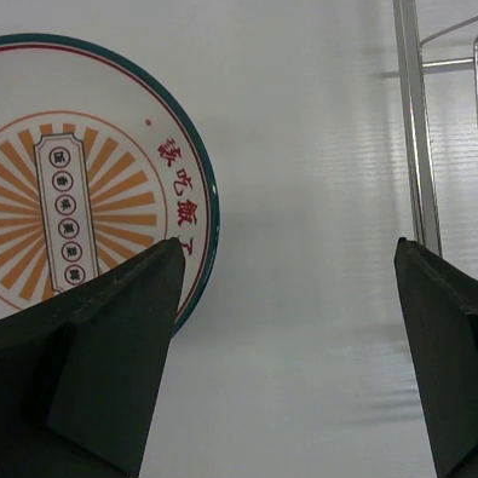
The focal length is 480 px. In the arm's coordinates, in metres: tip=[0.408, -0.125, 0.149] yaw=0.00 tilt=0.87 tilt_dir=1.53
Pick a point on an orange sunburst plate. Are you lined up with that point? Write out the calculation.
Orange sunburst plate: at (62, 203)
Spot straight below the gripper: (286, 223)
Offset right in the picture ≈ -0.131 m
Offset up in the picture ≈ 0.014 m
Picture right, in the arm's axes = (cos(yaw), sin(yaw)) = (cos(0.00), sin(0.00)) = (1.000, 0.000)
Picture up, in the arm's axes = (-sin(yaw), cos(yaw)) = (0.000, 1.000)
Move = offset right × picture right + offset up × picture up = -0.131 × (1.000, 0.000) + 0.014 × (0.000, 1.000) = (-0.131, 0.014) m
Goal = tip + move = (0.408, -0.125) + (-0.131, 0.014) = (0.277, -0.111) m
Distance to move = √((-0.131)² + 0.014²) = 0.132 m
Lined up (within 0.02 m)? 0.132 ≥ 0.02, so no
